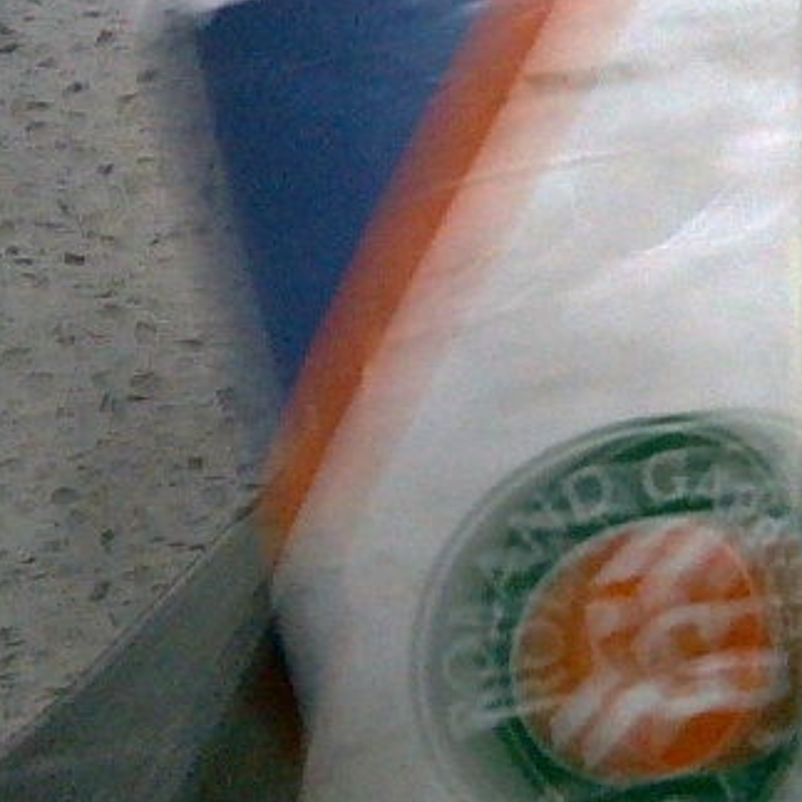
For alignment with the can at (619,274), what lateral step should the arm take? Tell me briefly.

Close to 0.002m to the right.

